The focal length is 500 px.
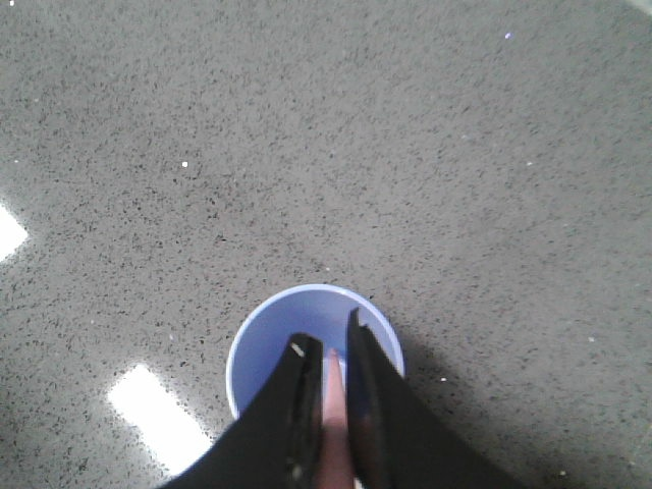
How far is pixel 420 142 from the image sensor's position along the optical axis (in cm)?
39.9

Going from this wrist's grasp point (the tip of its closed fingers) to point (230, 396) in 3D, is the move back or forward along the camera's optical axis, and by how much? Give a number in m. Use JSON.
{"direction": "forward", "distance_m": 0.101}

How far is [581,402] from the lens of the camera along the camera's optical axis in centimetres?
31.1

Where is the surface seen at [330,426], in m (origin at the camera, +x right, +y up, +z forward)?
(0.001, -0.036, 0.093)

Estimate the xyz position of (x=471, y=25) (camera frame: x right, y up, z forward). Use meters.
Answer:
(0.132, 0.184, 0.450)

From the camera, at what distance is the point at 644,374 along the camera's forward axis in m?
0.316

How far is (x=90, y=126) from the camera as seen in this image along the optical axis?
0.420 meters

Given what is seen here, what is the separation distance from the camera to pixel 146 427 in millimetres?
317

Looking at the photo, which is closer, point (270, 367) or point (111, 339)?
point (270, 367)

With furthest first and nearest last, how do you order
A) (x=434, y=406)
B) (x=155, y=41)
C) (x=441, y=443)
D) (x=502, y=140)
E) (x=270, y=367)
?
(x=155, y=41) → (x=502, y=140) → (x=434, y=406) → (x=270, y=367) → (x=441, y=443)

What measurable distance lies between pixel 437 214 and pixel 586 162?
12.2 cm

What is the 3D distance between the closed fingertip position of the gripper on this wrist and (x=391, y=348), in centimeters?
11.5

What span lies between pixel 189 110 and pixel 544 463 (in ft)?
1.186

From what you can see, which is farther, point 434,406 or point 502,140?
point 502,140

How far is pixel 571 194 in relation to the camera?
373 millimetres

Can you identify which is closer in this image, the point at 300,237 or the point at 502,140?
the point at 300,237

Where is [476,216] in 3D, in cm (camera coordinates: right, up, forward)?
(11.3, 1.2, 36.9)

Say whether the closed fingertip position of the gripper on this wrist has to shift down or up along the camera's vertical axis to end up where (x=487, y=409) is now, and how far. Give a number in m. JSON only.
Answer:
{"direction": "down", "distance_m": 0.077}

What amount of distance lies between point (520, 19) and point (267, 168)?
265mm

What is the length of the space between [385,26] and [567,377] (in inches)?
12.70

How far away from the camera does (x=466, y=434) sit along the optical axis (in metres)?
0.306

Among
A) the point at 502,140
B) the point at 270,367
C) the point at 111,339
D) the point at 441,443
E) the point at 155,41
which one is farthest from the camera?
the point at 155,41

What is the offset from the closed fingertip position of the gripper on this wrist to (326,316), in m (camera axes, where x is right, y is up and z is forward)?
(-0.001, -0.011, 0.143)

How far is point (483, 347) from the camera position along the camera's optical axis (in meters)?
0.328

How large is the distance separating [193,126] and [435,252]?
22.1 cm

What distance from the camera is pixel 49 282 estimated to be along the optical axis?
36.2 cm

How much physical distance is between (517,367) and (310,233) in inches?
6.48
